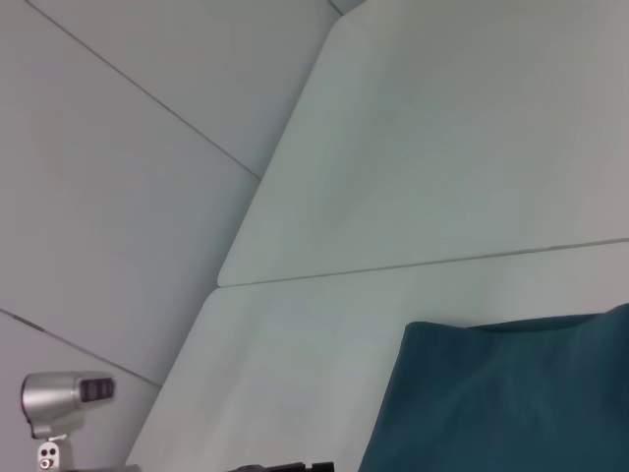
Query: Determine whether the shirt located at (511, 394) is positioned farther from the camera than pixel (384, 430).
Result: No
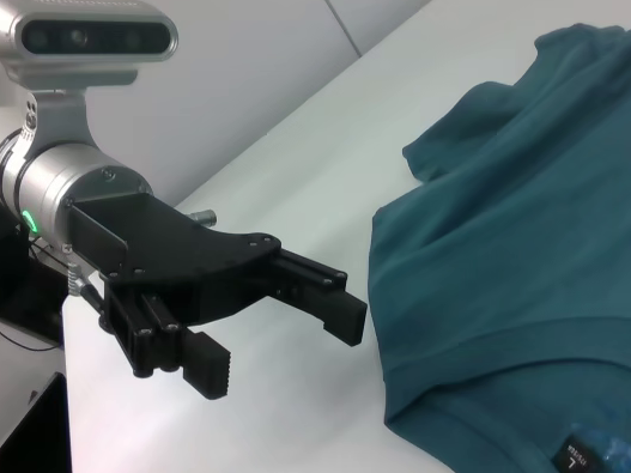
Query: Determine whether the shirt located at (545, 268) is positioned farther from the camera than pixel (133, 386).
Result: No
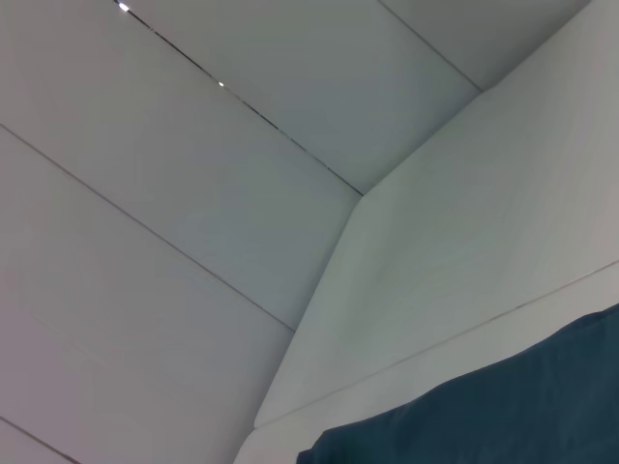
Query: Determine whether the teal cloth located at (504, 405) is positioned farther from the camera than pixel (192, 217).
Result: No
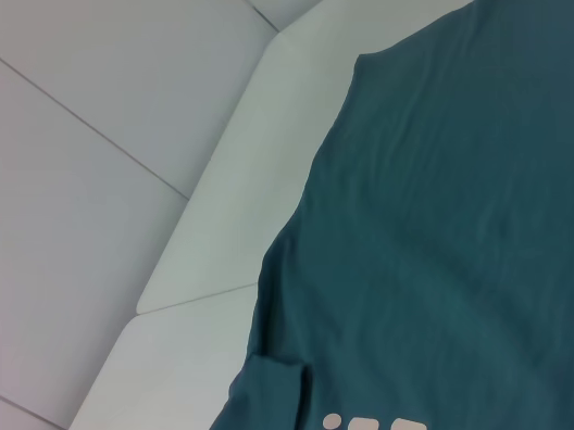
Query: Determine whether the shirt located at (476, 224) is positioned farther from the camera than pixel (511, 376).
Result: Yes
